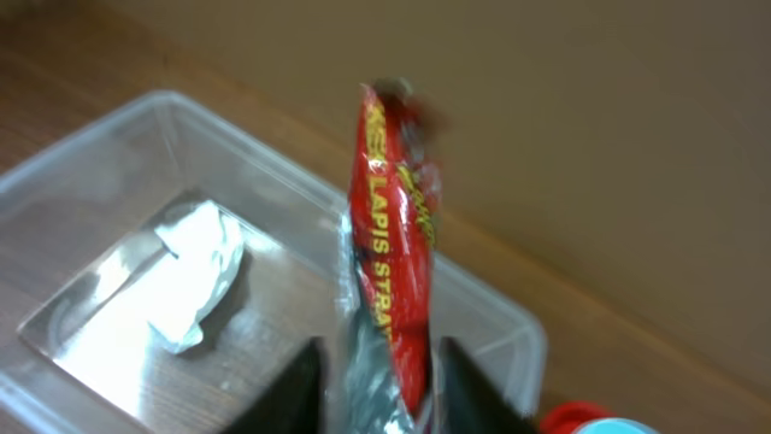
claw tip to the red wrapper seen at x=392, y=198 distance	40 mm.
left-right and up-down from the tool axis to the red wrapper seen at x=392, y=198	Right: 2 mm and up: 40 mm.
